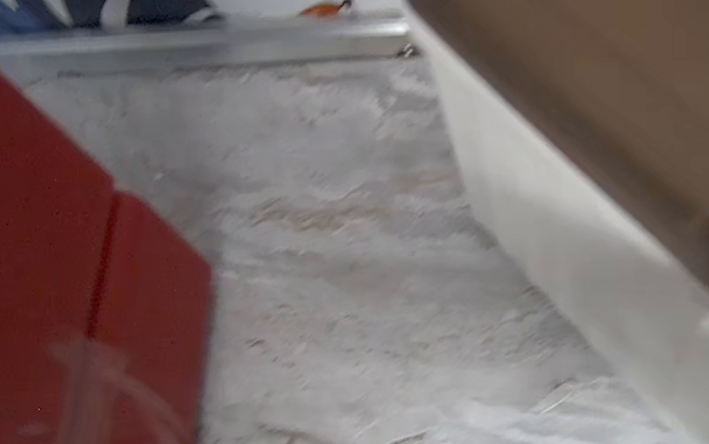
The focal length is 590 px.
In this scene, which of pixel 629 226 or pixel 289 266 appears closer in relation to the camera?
pixel 629 226

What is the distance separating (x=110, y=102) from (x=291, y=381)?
0.694 ft

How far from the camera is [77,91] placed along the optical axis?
41.9 centimetres

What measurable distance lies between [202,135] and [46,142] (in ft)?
0.471

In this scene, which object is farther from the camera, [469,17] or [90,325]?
[90,325]

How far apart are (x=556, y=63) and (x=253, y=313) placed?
0.683 ft

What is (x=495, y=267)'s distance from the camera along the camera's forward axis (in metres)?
0.286

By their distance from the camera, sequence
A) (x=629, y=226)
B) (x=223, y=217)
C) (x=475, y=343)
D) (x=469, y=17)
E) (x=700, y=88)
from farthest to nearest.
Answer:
(x=223, y=217) > (x=475, y=343) > (x=469, y=17) > (x=629, y=226) > (x=700, y=88)

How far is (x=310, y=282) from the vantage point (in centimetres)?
31.0

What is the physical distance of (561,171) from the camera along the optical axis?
0.162m

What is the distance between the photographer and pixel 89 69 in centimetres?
43.0

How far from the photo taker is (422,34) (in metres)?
0.192

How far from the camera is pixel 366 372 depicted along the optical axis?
278 millimetres

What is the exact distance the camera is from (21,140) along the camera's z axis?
22.5 cm

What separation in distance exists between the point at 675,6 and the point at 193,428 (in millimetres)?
253

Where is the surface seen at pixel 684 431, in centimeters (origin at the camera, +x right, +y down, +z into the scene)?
(12.8, 7.5, 20.1)

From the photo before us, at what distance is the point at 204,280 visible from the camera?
1.027ft

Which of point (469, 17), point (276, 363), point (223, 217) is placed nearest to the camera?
point (469, 17)

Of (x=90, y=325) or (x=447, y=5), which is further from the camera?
(x=90, y=325)

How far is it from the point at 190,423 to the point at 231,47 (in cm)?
22.5

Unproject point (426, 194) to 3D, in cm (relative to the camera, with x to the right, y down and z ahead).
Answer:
(4.0, -1.3, 31.6)

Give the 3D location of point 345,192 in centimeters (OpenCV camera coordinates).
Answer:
(-0.2, -1.3, 33.0)

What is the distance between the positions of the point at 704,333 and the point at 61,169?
0.220 meters
